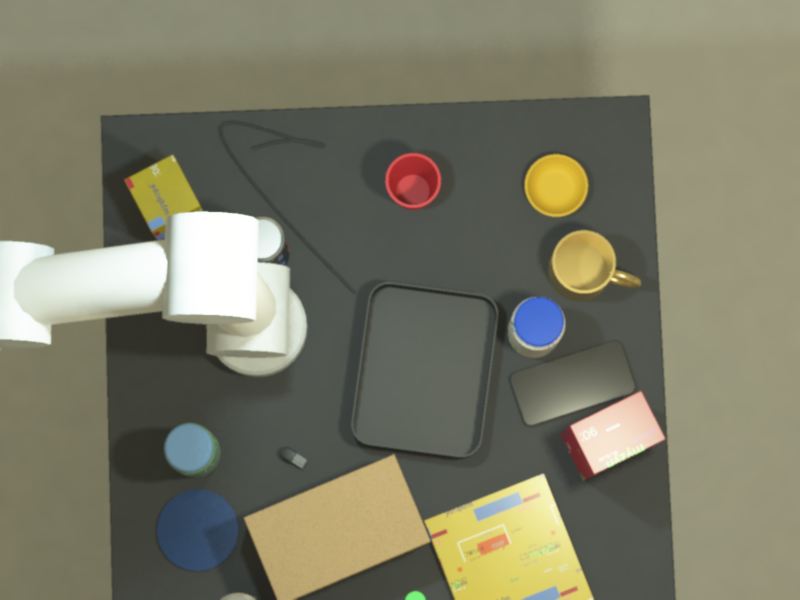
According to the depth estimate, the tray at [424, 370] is 2.86 m from the camera.
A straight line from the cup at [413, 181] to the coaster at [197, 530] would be 0.50 m long.
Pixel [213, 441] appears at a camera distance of 2.77 m.
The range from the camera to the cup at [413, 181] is 2.89 m.
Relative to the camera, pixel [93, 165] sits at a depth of 3.80 m.
